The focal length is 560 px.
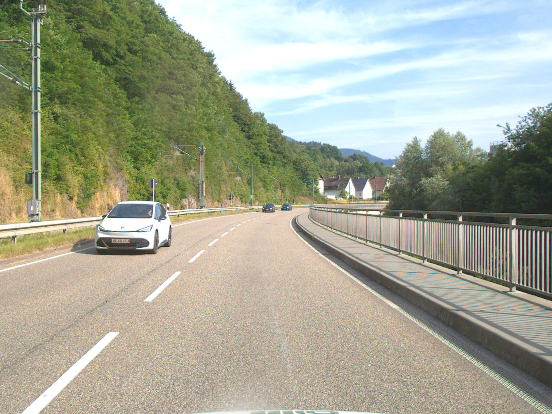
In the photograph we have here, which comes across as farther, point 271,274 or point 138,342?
point 271,274

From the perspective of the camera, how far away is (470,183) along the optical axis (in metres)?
63.4

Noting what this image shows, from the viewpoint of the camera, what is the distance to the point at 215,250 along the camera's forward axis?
18269mm

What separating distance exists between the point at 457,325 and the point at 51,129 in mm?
44809

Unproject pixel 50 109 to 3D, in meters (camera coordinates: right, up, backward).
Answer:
(-19.15, 7.90, -47.00)

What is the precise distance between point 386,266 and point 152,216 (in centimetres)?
847

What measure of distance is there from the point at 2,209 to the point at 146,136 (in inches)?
1487

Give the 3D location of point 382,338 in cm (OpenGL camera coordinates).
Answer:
(125, -148, -661)

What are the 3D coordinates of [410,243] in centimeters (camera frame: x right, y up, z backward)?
(356, -91, -1490)

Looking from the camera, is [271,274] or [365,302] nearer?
[365,302]

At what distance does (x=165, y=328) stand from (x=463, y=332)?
12.1ft

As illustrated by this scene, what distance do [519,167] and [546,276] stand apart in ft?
177

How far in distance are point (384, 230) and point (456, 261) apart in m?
6.21

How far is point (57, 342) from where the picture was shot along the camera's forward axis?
5.95 m

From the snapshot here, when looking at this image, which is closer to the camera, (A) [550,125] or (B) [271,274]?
(B) [271,274]

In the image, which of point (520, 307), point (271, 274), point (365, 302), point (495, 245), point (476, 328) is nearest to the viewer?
point (476, 328)

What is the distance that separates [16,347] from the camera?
5.81 metres

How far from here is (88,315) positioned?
24.3ft

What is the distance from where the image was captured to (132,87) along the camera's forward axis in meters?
75.0

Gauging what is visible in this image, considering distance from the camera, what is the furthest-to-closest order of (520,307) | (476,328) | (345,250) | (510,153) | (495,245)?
1. (510,153)
2. (345,250)
3. (495,245)
4. (520,307)
5. (476,328)

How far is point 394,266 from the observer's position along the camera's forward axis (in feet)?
41.4

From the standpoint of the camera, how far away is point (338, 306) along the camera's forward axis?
8614 mm

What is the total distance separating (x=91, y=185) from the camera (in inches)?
1873
